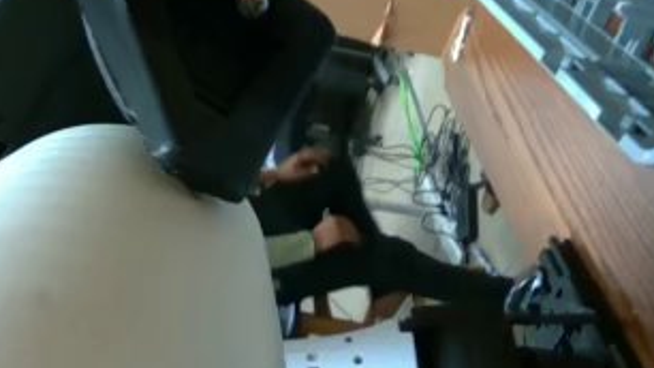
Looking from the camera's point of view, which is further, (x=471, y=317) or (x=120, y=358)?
(x=471, y=317)

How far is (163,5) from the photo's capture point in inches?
4.70

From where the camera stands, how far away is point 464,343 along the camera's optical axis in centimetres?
44.4

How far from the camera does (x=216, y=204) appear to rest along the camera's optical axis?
110 mm

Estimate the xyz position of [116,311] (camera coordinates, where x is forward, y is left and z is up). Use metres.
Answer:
(0.071, 0.022, -0.013)

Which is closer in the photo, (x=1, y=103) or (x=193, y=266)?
(x=193, y=266)

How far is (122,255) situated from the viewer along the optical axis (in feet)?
0.26

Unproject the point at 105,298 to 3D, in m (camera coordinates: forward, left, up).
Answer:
(0.072, 0.023, -0.012)

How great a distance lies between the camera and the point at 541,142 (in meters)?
0.68

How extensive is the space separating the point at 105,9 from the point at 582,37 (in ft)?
1.66

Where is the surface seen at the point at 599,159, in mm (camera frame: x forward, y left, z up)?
(590, -226, 21)

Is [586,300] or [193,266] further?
[586,300]

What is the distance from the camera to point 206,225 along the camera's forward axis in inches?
3.93

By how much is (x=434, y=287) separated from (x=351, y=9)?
497 millimetres

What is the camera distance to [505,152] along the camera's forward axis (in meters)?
0.75

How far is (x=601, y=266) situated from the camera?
1.834 feet

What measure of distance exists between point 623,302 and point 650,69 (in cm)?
17.2

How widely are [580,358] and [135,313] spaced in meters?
0.47

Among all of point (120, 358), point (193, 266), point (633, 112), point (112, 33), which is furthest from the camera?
point (633, 112)

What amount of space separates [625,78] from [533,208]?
203 mm

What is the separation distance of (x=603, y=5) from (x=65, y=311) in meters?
0.57

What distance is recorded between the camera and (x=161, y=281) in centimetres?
8.0

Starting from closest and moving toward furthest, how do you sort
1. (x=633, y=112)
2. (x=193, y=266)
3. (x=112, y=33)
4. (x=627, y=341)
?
(x=193, y=266) < (x=112, y=33) < (x=633, y=112) < (x=627, y=341)
